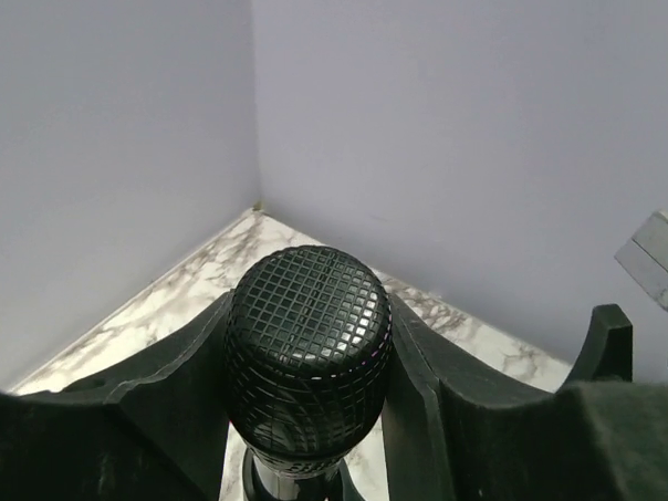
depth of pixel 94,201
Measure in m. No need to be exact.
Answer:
0.55 meters.
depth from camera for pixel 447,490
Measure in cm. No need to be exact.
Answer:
7 centimeters.
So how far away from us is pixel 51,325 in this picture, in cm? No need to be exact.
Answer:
57 centimeters.
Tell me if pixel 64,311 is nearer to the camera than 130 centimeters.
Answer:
Yes.
